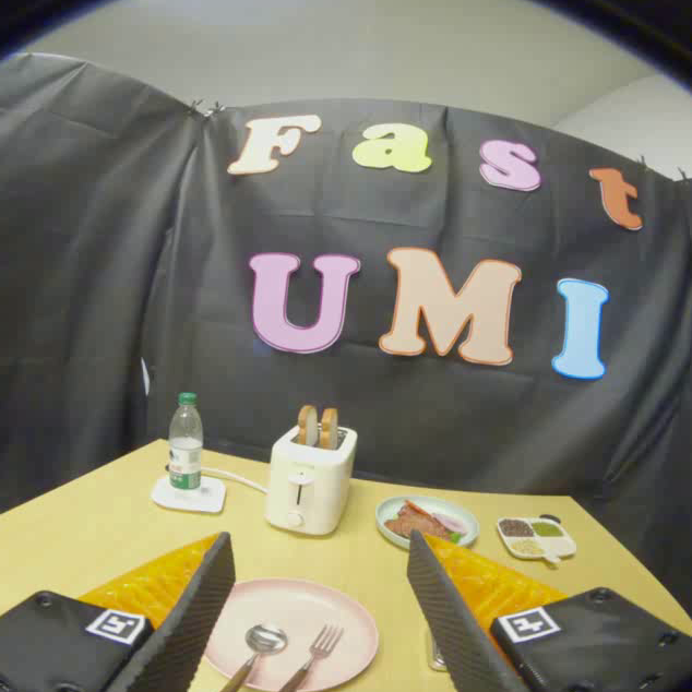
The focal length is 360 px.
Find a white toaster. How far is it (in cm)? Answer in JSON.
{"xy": [310, 472], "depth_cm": 53.6}
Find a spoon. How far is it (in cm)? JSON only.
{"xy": [266, 641], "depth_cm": 30.5}
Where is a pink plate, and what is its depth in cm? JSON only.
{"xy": [296, 605], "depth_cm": 37.9}
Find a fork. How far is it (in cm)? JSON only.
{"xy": [330, 635], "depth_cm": 33.0}
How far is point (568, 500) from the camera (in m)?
0.771
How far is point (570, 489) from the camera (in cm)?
83.6
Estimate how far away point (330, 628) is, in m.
0.344
